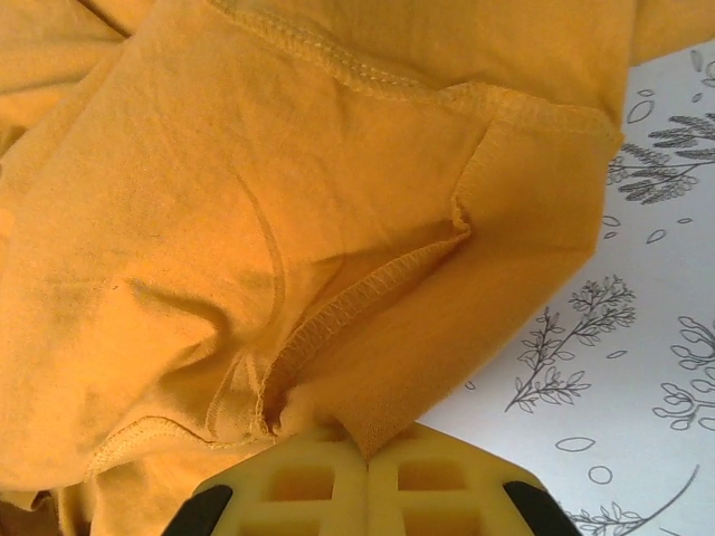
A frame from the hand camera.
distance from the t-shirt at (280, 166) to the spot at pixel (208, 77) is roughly 3.1 cm
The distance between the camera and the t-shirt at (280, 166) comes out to 12.6 cm.
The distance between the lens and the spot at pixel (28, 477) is 17.0 cm.
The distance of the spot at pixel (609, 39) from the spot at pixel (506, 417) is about 11.9 cm.
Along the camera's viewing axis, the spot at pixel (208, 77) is 12.0 cm out.
